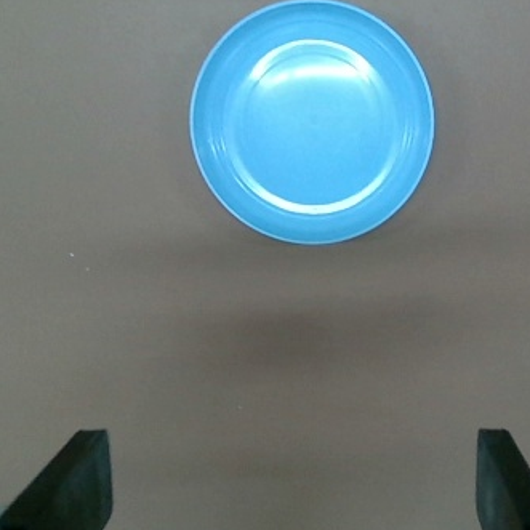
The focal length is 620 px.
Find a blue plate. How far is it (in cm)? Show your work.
Position in the image: (314, 101)
Endpoints: (191, 121), (433, 121)
Apparent size = 433 - 191 = 242 px
True size ≈ 19.6 cm
Distance = focal length * true size / apparent size = 620 * 19.6 / 242 = 50.2 cm
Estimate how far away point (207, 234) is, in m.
0.539
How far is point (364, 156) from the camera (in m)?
0.524
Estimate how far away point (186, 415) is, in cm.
56.4
